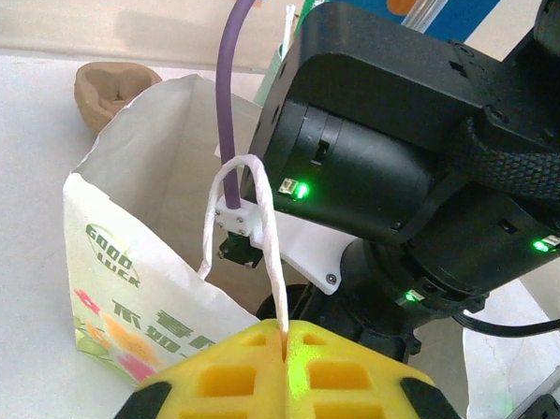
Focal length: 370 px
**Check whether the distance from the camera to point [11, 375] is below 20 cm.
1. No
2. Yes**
1. No

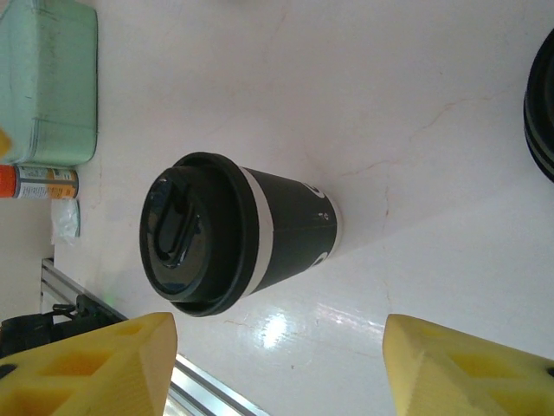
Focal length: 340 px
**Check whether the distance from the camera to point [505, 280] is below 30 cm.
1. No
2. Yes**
2. Yes

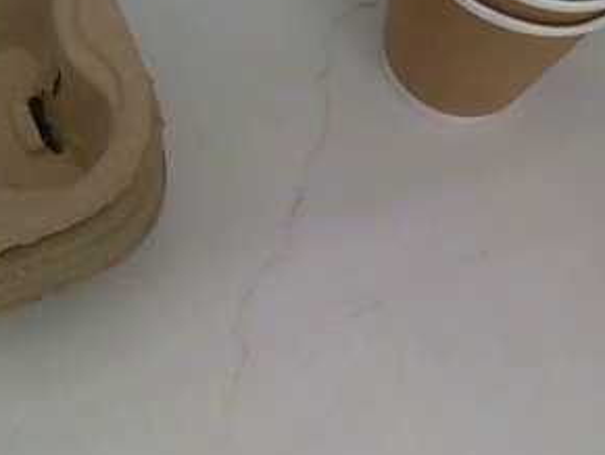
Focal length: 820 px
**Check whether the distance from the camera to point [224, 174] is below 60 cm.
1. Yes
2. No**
1. Yes

